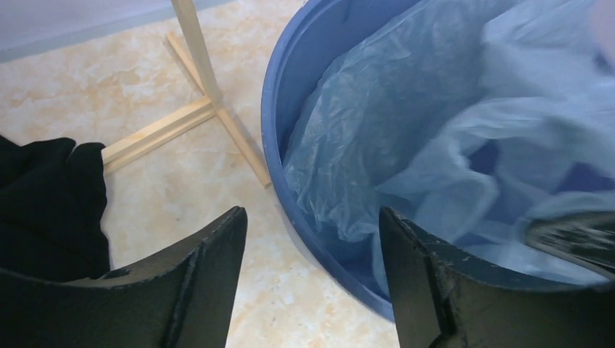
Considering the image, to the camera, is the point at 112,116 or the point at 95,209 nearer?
the point at 95,209

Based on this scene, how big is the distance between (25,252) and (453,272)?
0.423m

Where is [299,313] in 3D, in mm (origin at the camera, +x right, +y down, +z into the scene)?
(-17, 176, 395)

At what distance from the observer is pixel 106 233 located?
39.0 centimetres

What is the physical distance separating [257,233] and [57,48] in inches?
15.63

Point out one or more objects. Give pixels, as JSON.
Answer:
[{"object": "bag", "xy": [406, 123]}]

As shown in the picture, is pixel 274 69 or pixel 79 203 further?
pixel 79 203

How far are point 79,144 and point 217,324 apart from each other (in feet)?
1.403

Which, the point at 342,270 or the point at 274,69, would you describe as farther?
the point at 274,69

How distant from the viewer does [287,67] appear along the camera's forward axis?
0.620 ft

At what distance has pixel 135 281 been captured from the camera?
0.212 feet

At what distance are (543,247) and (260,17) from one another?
1.669 feet

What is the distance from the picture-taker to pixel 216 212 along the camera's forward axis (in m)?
0.416

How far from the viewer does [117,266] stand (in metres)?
0.381

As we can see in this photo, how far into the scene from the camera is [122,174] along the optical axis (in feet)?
1.352

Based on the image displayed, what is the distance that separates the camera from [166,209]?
408 millimetres

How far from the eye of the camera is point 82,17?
0.462m

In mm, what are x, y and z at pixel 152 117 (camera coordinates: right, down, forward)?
(-226, -79, 439)
